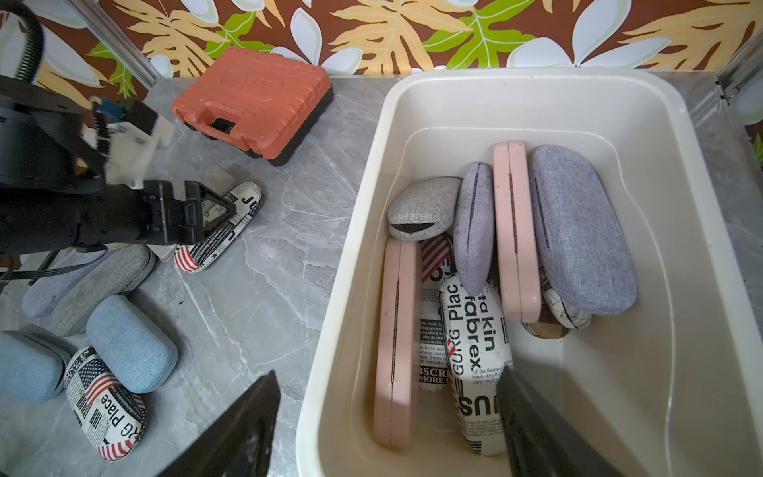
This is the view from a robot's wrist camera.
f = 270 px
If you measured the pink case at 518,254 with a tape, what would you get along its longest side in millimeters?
162 millimetres

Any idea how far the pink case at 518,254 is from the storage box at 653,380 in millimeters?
109 millimetres

